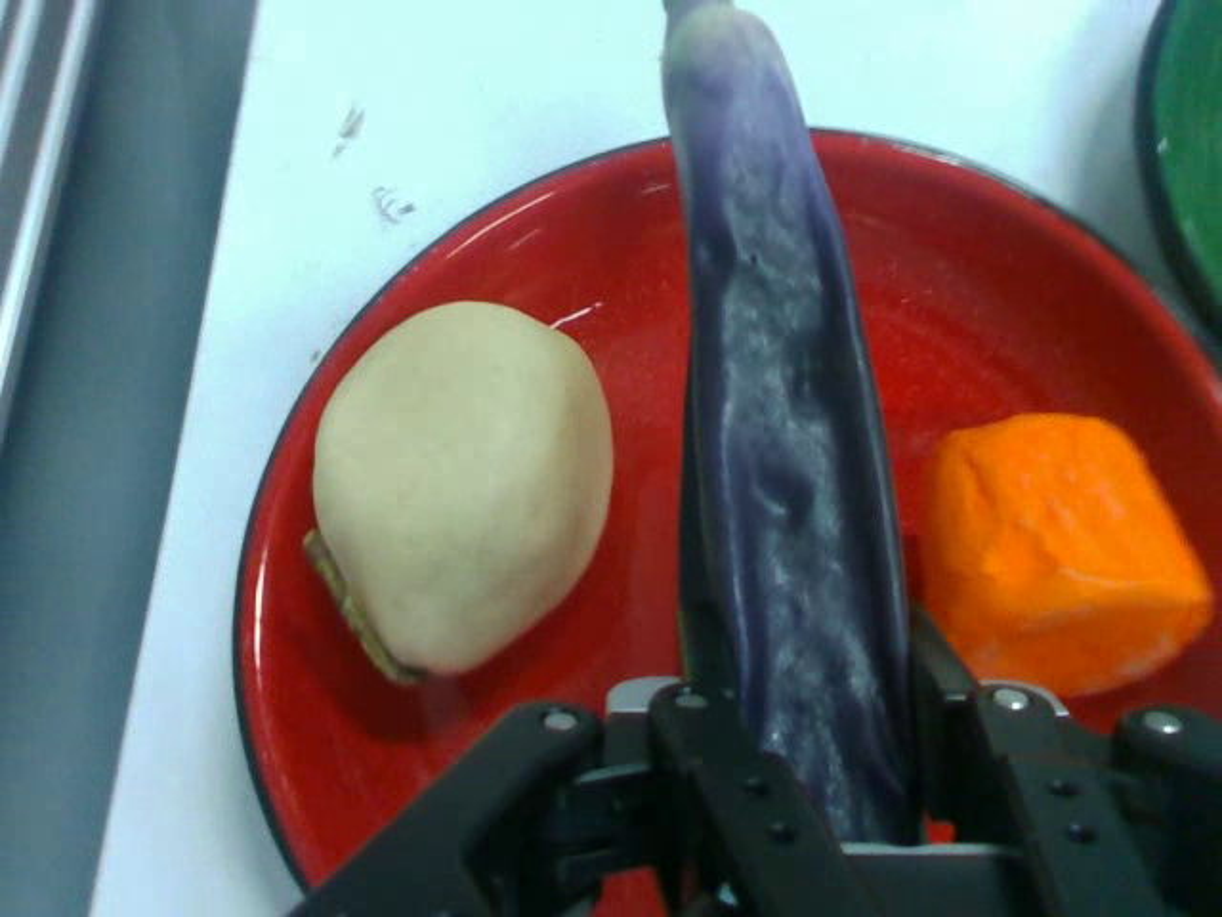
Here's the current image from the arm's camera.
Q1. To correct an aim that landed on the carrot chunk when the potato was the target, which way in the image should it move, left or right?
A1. left

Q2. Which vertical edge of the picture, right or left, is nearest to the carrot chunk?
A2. right

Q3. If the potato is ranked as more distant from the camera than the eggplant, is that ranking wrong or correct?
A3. correct

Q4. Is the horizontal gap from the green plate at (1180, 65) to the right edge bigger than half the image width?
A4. no

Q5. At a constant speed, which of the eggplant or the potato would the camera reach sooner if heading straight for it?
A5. the eggplant

